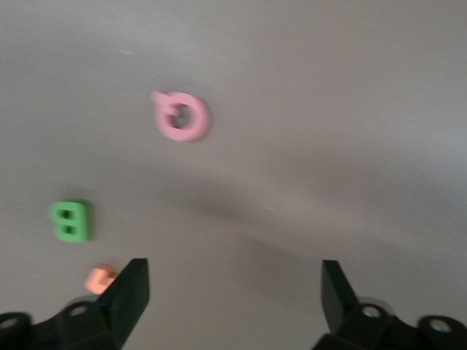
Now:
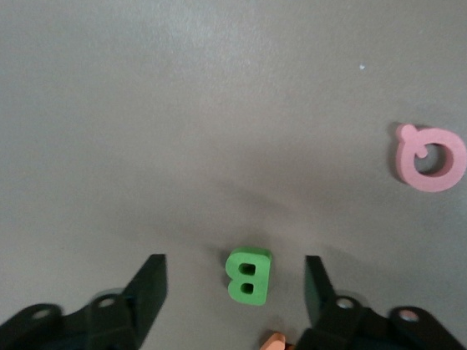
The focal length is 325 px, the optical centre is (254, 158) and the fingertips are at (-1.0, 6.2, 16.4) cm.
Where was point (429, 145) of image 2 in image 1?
[179, 105]
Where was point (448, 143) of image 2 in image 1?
[190, 103]
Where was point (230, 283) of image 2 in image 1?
[54, 226]
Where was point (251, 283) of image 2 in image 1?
[72, 226]
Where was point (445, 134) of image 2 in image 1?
[187, 96]
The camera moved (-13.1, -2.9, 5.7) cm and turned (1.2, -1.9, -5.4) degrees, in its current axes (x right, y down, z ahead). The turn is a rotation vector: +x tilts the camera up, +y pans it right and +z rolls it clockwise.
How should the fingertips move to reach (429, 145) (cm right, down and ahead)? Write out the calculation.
Same point in image 1: (179, 105)
Lens distortion: small
Without the rotation = (179, 105) rotated by (-1.2, 1.9, 5.4) degrees = (195, 106)
Disparity in x = 195 - 429 = -234 px
Pixels from centre = 195 - 254 = -59 px
Depth = (focal length × move right - pixels from centre × move ahead) / disparity = (325 × (-13.1) - (-59) × 5.7) / (-234) = (-4257.5 - (-336.3)) / (-234) = -3921.2 / (-234) = 16.8 cm
Right of the camera = (x - centre x) × depth / focal length = (429 - 254) × 16.8 / 325 = 9.0 cm
Down from the camera = (y - centre y) × depth / focal length = (145 - 158) × 16.8 / 325 = -0.7 cm
From the fingertips = (right, down, depth) - fingertips = (9.0, -0.7, 16.8) - (-1.0, 6.2, 16.4) = (10.0, -6.9, 0.4) cm
Between the fingers? no
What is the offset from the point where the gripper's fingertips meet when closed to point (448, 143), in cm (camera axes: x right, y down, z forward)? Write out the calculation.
Same point in image 1: (190, 103)
Lens distortion: small
Without the rotation = (190, 103) rotated by (-1.2, 1.9, 5.4) degrees = (206, 105)
Disparity in x = 206 - 448 = -242 px
Pixels from centre = 206 - 254 = -48 px
Depth = (focal length × move right - pixels from centre × move ahead) / disparity = (325 × (-13.1) - (-48) × 5.7) / (-242) = (-4257.5 - (-273.6)) / (-242) = -3983.9 / (-242) = 16.5 cm
Right of the camera = (x - centre x) × depth / focal length = (448 - 254) × 16.5 / 325 = 9.8 cm
Down from the camera = (y - centre y) × depth / focal length = (143 - 158) × 16.5 / 325 = -0.8 cm
From the fingertips = (right, down, depth) - fingertips = (9.8, -0.8, 16.5) - (-1.0, 6.2, 16.4) = (10.8, -7.0, 0.1) cm
Between the fingers? no
